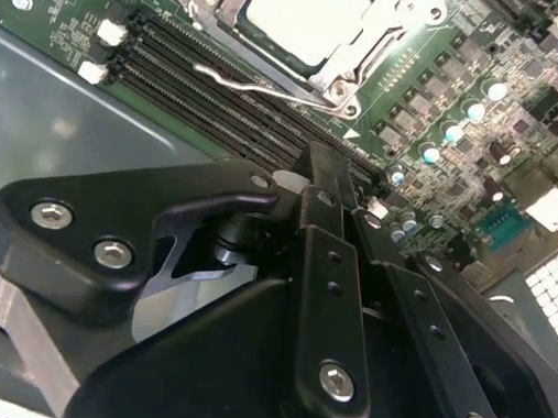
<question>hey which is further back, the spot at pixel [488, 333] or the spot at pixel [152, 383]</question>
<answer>The spot at pixel [488, 333] is deeper.</answer>
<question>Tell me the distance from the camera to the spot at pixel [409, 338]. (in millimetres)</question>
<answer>Approximately 81 millimeters.</answer>
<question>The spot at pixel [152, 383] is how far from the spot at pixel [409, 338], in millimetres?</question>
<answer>I get 47 millimeters.</answer>
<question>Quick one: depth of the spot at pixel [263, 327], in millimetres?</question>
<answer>The camera is 76 millimeters from the spot at pixel [263, 327].</answer>
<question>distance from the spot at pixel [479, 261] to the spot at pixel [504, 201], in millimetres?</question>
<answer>36 millimeters</answer>
